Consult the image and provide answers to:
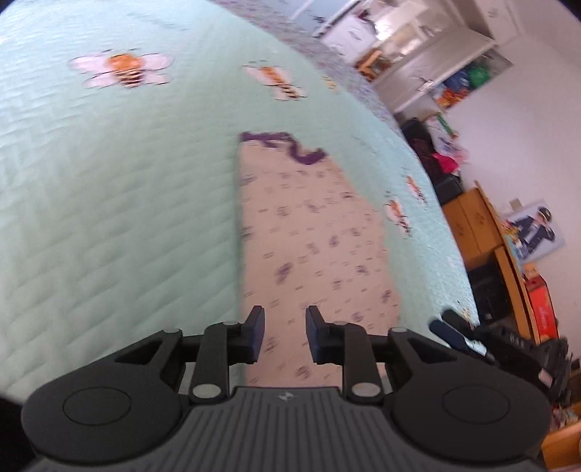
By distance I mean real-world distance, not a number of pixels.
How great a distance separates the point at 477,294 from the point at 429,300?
125.9 cm

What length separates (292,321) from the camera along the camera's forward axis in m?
0.207

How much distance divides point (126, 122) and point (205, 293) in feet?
0.583

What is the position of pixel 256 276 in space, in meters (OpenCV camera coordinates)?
(-0.022, 0.022, 0.204)

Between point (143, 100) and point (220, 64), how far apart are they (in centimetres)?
20.4

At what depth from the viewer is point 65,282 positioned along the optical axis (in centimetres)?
12.3

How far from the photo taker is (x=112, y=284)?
14.5 centimetres

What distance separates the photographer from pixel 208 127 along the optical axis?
10.80 inches

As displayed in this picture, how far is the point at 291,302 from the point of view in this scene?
0.214 m

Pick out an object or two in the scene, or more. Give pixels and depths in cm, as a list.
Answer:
- beige garment (312, 236): 26.3 cm
- wooden cabinet (483, 225): 126.5 cm
- mint green quilted bed (127, 200): 17.6 cm

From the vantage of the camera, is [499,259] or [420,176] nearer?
[420,176]

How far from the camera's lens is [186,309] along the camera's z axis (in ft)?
0.567

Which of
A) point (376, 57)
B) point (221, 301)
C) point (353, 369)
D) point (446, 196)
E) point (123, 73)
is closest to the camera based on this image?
point (353, 369)

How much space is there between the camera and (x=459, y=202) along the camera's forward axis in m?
1.423

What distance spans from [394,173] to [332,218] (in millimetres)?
493

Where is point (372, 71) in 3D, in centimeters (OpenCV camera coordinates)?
(159.2, -322.4, 402.1)

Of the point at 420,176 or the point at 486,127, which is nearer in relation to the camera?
the point at 420,176

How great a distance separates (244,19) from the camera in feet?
2.038
